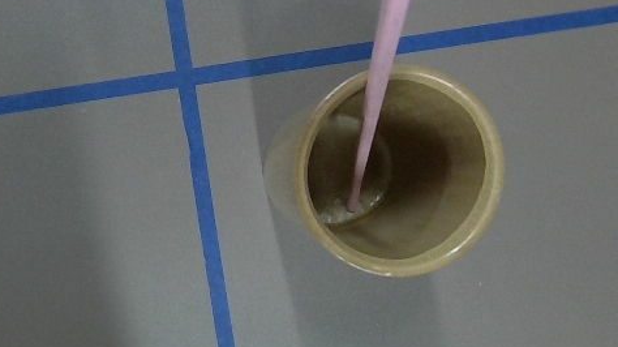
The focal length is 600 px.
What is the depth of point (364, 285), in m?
0.364
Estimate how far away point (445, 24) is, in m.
0.358
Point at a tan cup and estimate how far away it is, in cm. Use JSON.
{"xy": [433, 181], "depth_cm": 28.9}
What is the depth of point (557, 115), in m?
0.364
